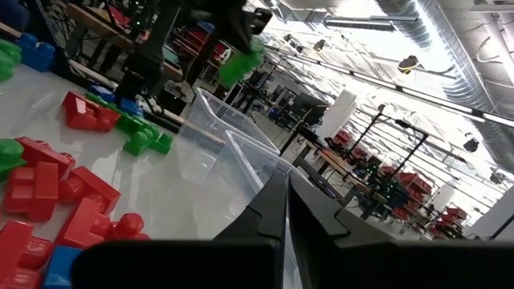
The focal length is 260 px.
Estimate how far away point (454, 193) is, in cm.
425.7
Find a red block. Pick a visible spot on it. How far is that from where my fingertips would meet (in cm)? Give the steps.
Where the fingertips would meet: at (281, 188), depth ≈ 10.9 cm
Red block: at (83, 185), depth ≈ 31.2 cm
Forward = object depth − fingertip depth = 31.2 − 10.9 = 20.3 cm
Right of the fingertips ≈ -22.0 cm
Down from the fingertips ≈ 3.0 cm
Total distance = √(forward² + right² + down²) = √(20.3² + (-22.0)² + 3.0²) = 30.1 cm
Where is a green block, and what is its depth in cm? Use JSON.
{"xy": [11, 148], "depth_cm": 28.3}
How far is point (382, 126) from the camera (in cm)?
460.3
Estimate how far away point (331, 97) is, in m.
5.541
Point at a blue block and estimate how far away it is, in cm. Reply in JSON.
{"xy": [38, 56], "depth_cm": 55.9}
